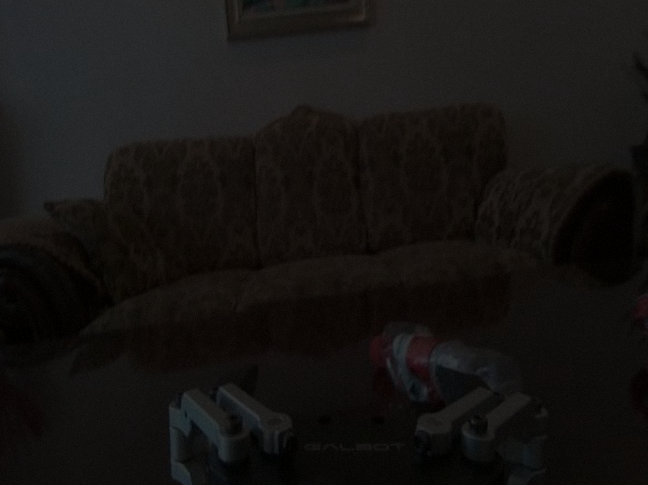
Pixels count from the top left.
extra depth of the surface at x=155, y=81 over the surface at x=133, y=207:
0.29 m
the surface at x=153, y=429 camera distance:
0.41 m
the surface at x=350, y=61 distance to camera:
2.05 m
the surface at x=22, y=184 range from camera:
2.01 m
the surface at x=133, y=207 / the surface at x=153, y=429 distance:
1.51 m
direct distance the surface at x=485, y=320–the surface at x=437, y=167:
1.26 m
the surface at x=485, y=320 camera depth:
0.59 m
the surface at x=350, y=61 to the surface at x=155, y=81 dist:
1.08 m
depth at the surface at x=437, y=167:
1.76 m
